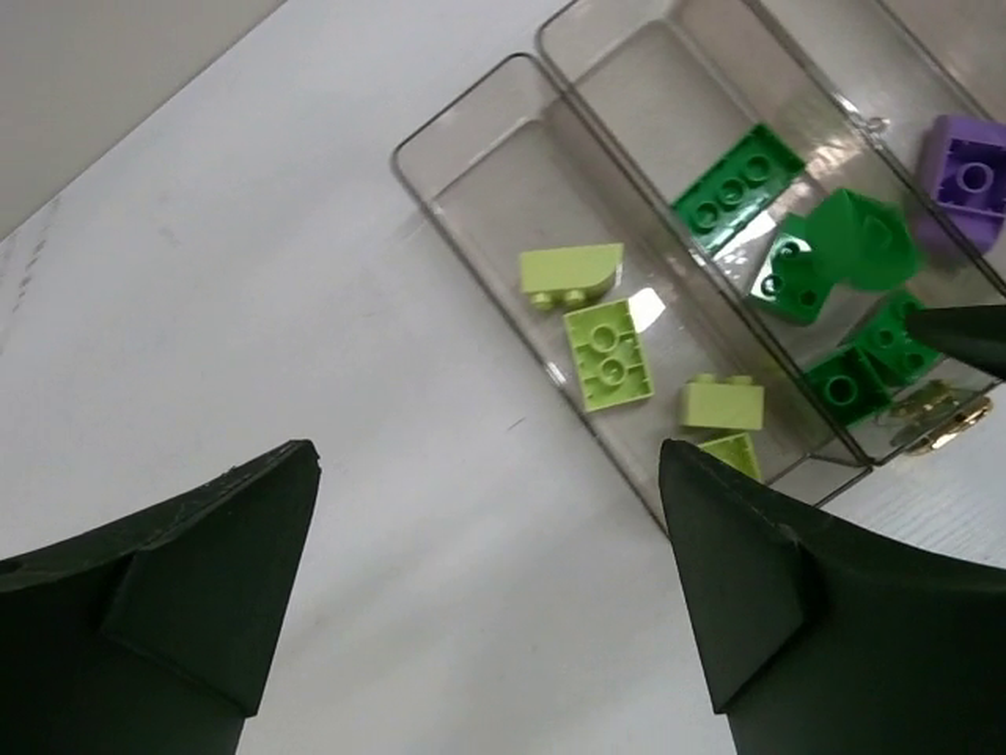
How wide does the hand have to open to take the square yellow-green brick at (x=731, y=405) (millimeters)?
Maybe 20 millimeters.
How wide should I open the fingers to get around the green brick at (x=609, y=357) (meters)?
Approximately 0.031 meters.
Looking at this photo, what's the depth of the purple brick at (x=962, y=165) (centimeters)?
About 26.8 centimeters.
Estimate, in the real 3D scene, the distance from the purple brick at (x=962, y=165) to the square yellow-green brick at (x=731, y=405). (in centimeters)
Just about 14.7 centimeters.
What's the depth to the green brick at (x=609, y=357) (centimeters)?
28.7 centimeters.
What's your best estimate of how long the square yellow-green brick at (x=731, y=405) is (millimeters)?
About 35 millimeters.
